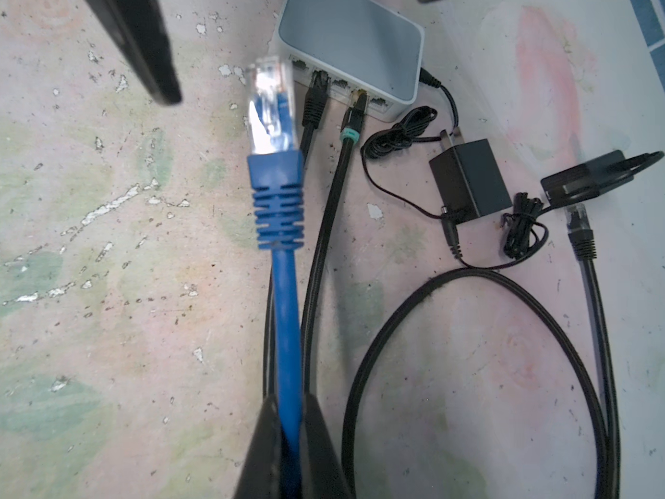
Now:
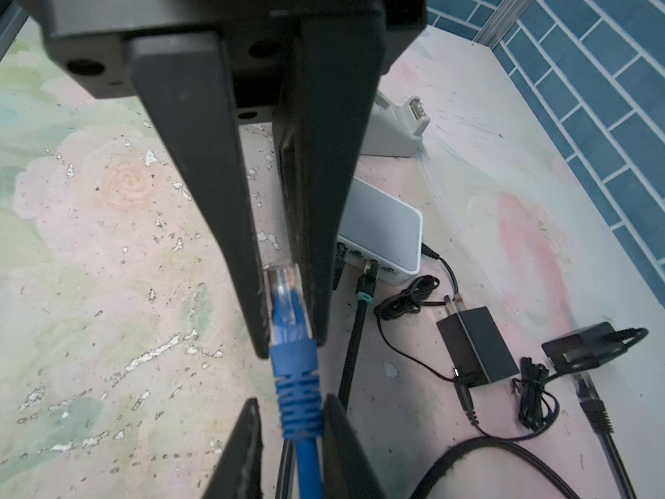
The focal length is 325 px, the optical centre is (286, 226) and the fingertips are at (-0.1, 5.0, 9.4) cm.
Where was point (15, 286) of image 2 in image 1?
out of view
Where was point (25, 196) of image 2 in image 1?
out of view
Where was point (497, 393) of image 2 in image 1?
[485, 229]
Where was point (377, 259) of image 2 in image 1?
[366, 89]
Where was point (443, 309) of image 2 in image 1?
[438, 146]
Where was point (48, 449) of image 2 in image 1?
[13, 300]
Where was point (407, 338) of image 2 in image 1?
[395, 179]
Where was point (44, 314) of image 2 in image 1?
out of view
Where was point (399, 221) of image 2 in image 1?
[396, 41]
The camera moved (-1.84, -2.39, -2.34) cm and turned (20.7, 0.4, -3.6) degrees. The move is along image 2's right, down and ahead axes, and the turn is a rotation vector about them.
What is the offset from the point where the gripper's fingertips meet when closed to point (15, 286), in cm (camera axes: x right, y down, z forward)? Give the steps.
In image 1: out of view, so can't triangulate
Depth by eye ≈ 18.6 cm
Right of the camera ≈ -15.6 cm
Down from the camera ≈ 3.2 cm
From the fingertips = (right, down, depth) - fingertips = (-15.6, 3.2, 18.6) - (-0.1, 5.0, 9.4) = (-15.5, -1.8, 9.2) cm
Between the fingers? no
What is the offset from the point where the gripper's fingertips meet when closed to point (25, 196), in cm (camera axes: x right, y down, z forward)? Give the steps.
In image 1: out of view, so can't triangulate
Depth by eye ≈ 21.3 cm
Right of the camera = (x - centre x) * depth / focal length = (25 - 286) * 21.3 / 325 = -17.1 cm
Down from the camera = (y - centre y) * depth / focal length = (196 - 226) * 21.3 / 325 = -2.0 cm
From the fingertips = (right, down, depth) - fingertips = (-17.1, -2.0, 21.3) - (-0.1, 5.0, 9.4) = (-17.0, -7.0, 11.9) cm
Between the fingers? no
